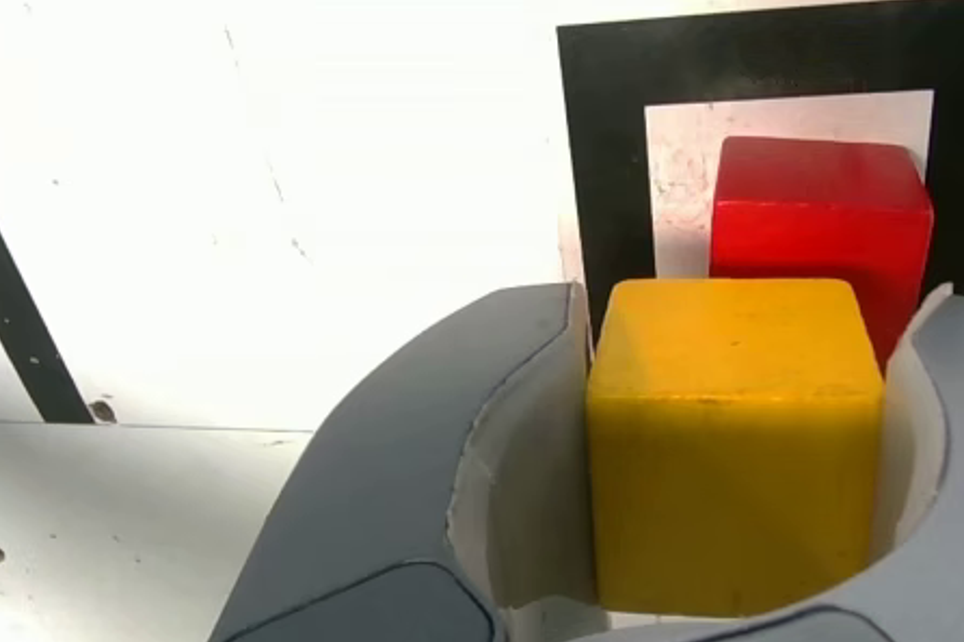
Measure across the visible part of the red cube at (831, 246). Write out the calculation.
Actual size: about 3.9 cm
Endpoints: (711, 228), (924, 261)
Size in pixels = sqrt((924 - 711)^2 + (261 - 228)^2) = 216 px
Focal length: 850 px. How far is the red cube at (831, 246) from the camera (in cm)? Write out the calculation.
Depth = focal length * actual size / size in pixels = 850 * 3.9 / 216 = 15.3 cm
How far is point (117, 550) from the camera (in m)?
0.305
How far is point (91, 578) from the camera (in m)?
0.318
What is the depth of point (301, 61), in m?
0.198
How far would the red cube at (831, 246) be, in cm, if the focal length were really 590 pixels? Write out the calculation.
Depth = focal length * actual size / size in pixels = 590 * 3.9 / 216 = 10.7 cm
